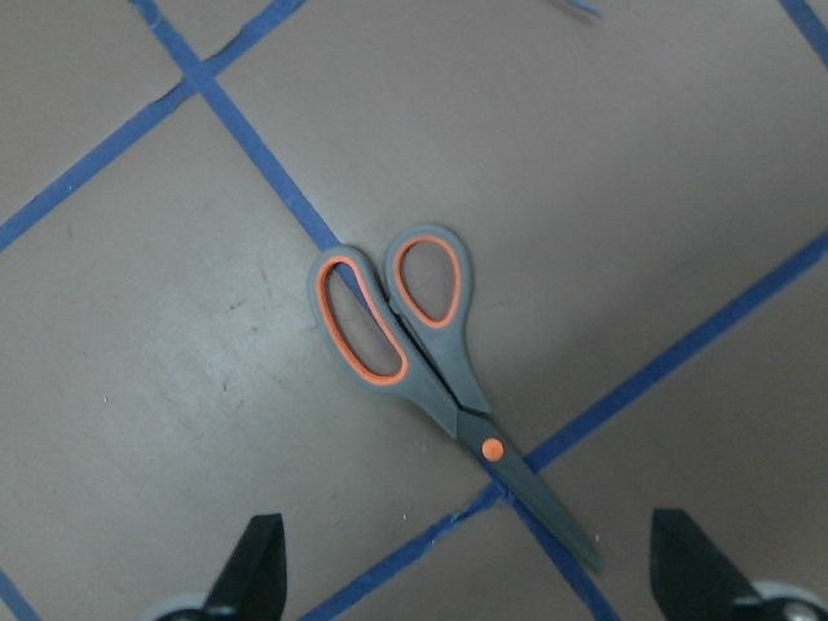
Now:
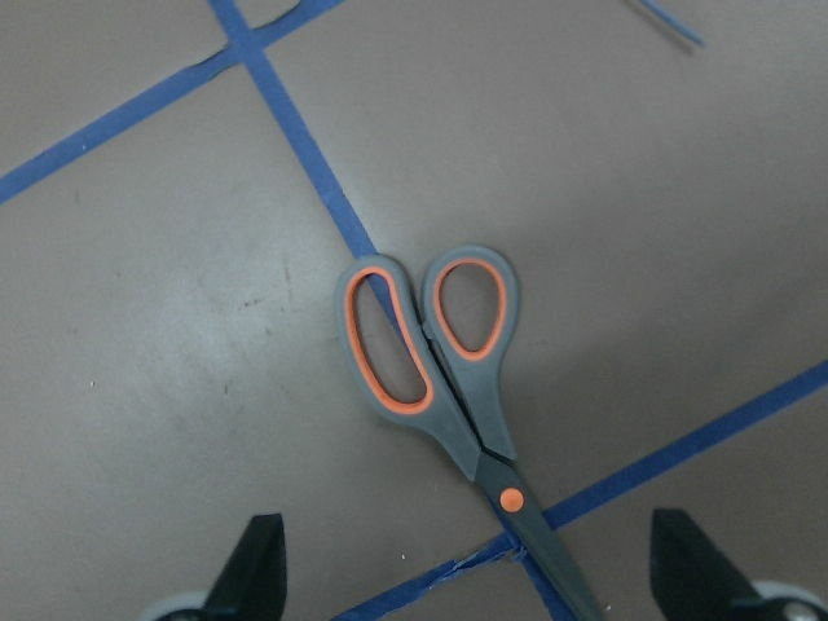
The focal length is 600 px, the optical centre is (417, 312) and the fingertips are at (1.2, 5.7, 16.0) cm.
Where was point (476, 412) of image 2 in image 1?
[448, 374]
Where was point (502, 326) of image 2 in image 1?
[460, 293]
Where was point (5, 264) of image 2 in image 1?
[14, 302]
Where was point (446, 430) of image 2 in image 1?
[425, 394]
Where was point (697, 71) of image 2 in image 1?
[599, 40]
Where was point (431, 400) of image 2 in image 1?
[407, 369]
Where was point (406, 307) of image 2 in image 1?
[372, 288]
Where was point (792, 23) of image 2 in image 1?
out of view
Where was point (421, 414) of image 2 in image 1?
[399, 383]
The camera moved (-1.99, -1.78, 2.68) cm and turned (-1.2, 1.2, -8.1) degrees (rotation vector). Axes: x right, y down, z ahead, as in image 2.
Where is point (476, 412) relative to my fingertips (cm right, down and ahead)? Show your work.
Same point in image 1: (448, 374)
Lens distortion: small
Corrected for the turn = (448, 374) rotated by (1.2, -1.2, 8.1) degrees = (427, 364)
Disparity in x = 427 - 476 = -49 px
Pixels from centre = 427 - 417 = 10 px
Depth = (focal length * move right - pixels from centre * move ahead) / disparity = (600 * (-1.99) - 10 * 2.68) / (-49) = (-1194 - 26.8) / (-49) = -1220.8 / (-49) = 24.9 cm
Right of the camera = (x - centre x) * depth / focal length = (476 - 417) * 24.9 / 600 = 2.4 cm
Down from the camera = (y - centre y) * depth / focal length = (412 - 312) * 24.9 / 600 = 4.2 cm
Offset = (right, down, depth) - fingertips = (2.4, 4.2, 24.9) - (1.2, 5.7, 16.0) = (1.2, -1.5, 8.9) cm
Between the fingers? no
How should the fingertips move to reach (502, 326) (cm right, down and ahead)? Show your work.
Same point in image 1: (460, 293)
Lens distortion: small
Corrected for the turn = (460, 293) rotated by (1.2, -1.2, 8.1) degrees = (451, 286)
Disparity in x = 451 - 502 = -51 px
Pixels from centre = 451 - 417 = 34 px
Depth = (focal length * move right - pixels from centre * move ahead) / disparity = (600 * (-1.99) - 34 * 2.68) / (-51) = (-1194 - 91.12) / (-51) = -1285.12 / (-51) = 25.2 cm
Right of the camera = (x - centre x) * depth / focal length = (502 - 417) * 25.2 / 600 = 3.6 cm
Down from the camera = (y - centre y) * depth / focal length = (326 - 312) * 25.2 / 600 = 0.6 cm
Offset = (right, down, depth) - fingertips = (3.6, 0.6, 25.2) - (1.2, 5.7, 16.0) = (2.4, -5.1, 9.2) cm
Between the fingers? no
